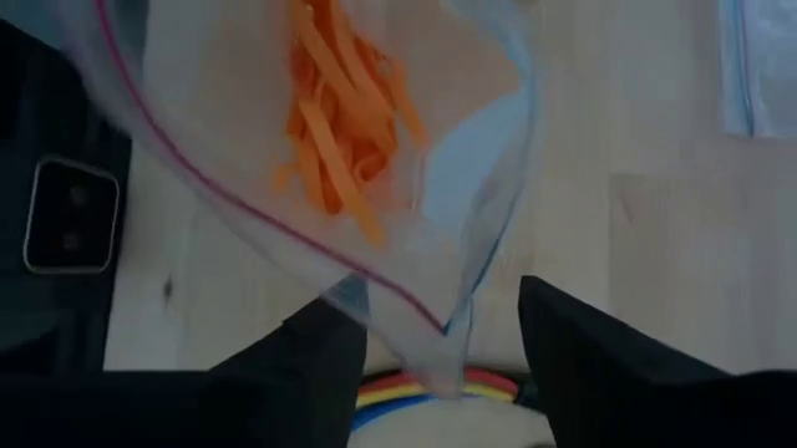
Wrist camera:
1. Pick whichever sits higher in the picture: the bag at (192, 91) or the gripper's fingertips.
The bag at (192, 91)
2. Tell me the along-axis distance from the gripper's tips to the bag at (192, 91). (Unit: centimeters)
Around 11.4 cm
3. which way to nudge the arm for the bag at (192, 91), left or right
Left
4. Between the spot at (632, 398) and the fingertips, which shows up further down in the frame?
The spot at (632, 398)
